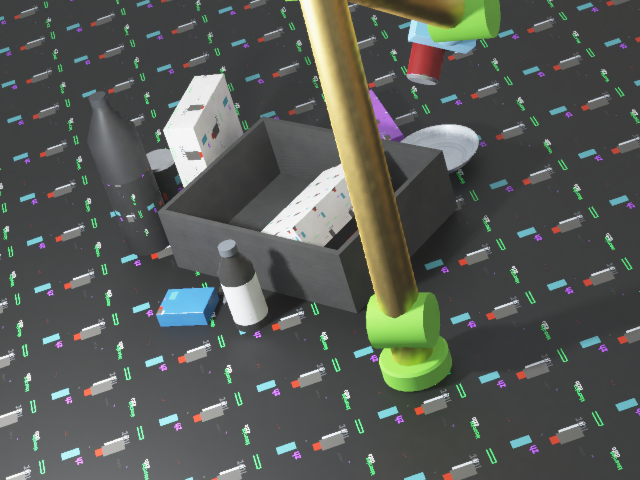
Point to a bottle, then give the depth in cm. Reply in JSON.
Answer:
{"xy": [126, 177], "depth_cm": 336.0}

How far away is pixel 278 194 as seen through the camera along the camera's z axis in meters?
3.50

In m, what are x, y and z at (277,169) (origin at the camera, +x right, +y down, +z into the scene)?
(-0.078, -0.129, 3.546)

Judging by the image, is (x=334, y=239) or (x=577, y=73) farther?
(x=577, y=73)

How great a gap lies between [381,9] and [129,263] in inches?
35.49

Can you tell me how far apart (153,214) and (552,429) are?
3.056 ft

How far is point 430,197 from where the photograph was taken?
10.680 ft

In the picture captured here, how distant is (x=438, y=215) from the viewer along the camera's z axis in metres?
3.28

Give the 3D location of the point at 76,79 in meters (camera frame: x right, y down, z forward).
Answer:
(-0.509, -0.336, 4.067)

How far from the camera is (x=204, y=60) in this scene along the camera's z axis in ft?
13.09

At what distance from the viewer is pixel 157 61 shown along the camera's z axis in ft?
13.25

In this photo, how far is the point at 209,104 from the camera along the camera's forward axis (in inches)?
135.38

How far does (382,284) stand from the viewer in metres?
2.88

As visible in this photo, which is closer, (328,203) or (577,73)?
(328,203)

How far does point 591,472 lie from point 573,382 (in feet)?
0.66

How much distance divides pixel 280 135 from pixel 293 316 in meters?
0.43

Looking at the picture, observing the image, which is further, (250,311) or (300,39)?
(300,39)

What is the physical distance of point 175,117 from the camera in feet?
11.21
